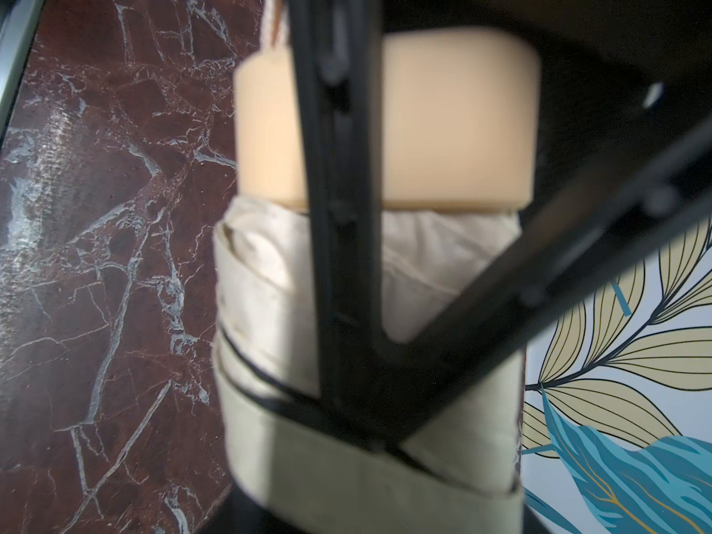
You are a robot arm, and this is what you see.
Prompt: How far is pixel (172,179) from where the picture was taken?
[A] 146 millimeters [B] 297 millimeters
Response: [B]

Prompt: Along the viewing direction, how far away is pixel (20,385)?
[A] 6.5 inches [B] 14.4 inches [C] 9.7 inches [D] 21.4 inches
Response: [C]

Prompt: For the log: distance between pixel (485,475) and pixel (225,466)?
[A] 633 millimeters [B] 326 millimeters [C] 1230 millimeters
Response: [B]

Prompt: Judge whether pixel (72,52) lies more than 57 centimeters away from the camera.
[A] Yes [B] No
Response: [B]

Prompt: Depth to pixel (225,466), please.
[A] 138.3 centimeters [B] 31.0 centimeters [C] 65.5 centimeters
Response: [B]

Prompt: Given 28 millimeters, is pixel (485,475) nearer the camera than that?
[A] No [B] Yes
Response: [A]

